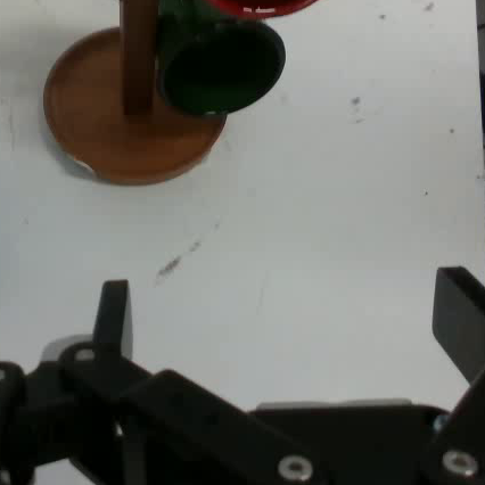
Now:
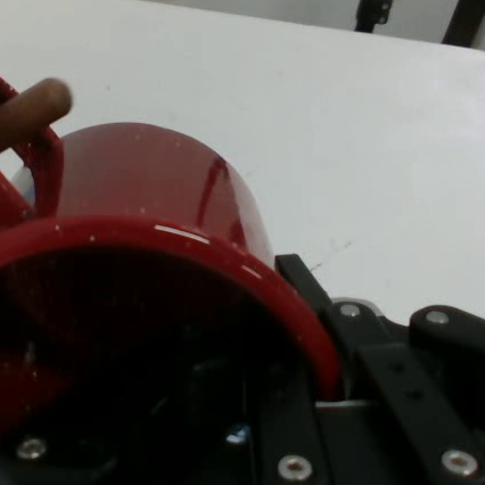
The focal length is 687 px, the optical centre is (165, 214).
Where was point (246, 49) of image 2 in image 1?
out of view
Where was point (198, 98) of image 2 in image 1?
out of view
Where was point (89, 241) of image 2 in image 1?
out of view
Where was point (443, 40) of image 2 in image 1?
out of view
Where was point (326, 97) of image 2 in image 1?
out of view
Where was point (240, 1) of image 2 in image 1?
out of view
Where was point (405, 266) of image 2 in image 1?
out of view
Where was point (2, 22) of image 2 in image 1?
out of view
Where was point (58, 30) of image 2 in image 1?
out of view
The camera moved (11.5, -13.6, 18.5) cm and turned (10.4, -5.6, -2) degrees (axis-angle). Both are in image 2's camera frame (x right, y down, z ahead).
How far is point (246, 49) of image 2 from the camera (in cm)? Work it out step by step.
In image 1: out of view, so can't triangulate
Depth by eye: about 59.7 cm
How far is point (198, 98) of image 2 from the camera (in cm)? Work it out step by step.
In image 1: out of view, so can't triangulate
Depth by eye: about 56.2 cm
